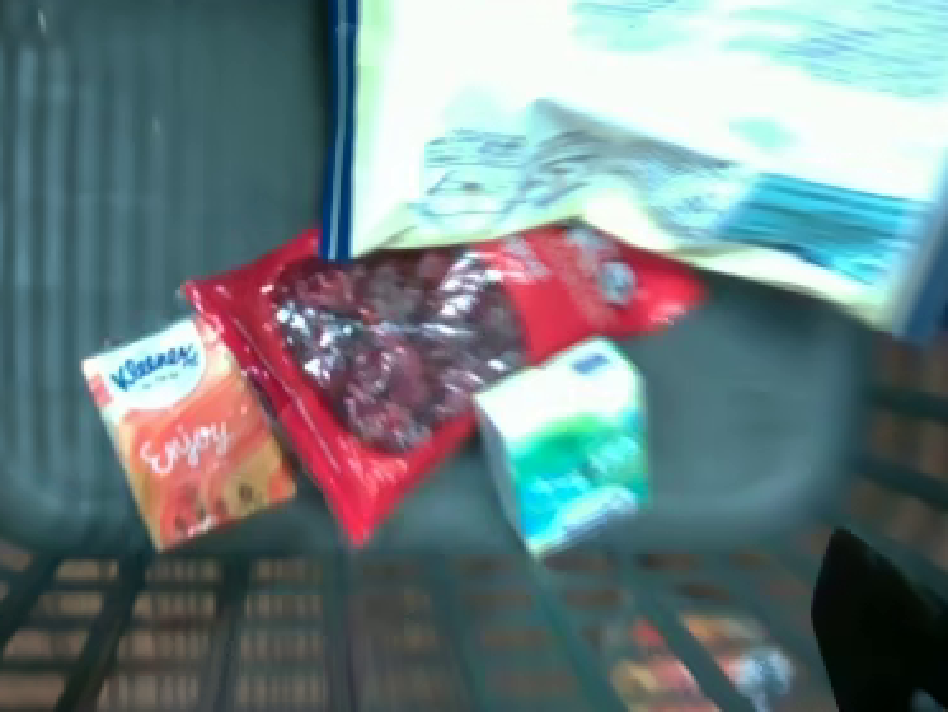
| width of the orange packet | 5.1 cm |
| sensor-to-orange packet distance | 28.6 cm |
